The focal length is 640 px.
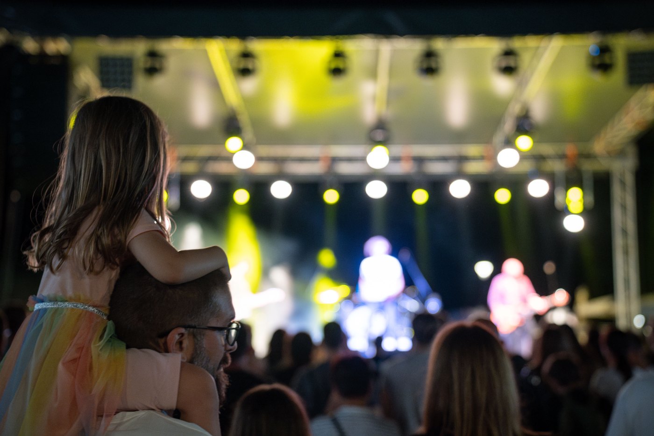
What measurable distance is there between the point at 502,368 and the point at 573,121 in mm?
7977

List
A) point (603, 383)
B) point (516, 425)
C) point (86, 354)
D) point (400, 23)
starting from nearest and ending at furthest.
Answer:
point (86, 354) → point (516, 425) → point (400, 23) → point (603, 383)

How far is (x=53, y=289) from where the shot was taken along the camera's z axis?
54.1 inches

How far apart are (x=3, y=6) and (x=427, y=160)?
813 cm

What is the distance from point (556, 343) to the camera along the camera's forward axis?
470 cm

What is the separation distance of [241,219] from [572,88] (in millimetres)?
6659

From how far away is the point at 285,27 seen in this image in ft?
10.7

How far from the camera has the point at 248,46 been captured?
21.6 ft

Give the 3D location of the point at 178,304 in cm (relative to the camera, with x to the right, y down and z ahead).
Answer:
(-29, 17, 128)

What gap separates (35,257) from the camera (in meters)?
1.44

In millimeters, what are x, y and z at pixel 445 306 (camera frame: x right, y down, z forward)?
(2369, 1769, 12836)

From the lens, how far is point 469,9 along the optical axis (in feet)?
10.4

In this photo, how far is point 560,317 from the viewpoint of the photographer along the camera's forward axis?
37.7ft

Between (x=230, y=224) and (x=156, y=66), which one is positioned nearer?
(x=156, y=66)

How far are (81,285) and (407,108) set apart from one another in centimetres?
767

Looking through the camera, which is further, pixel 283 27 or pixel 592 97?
pixel 592 97

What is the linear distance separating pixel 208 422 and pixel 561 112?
28.2 ft

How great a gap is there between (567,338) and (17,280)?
6.88m

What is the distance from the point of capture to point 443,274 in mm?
12750

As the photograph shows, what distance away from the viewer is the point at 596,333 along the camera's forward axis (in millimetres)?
5891

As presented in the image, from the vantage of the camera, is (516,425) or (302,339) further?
(302,339)

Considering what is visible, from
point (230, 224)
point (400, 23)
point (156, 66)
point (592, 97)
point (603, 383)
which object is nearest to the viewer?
point (400, 23)

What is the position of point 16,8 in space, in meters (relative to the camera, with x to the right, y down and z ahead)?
(-1.60, -1.08, 3.32)
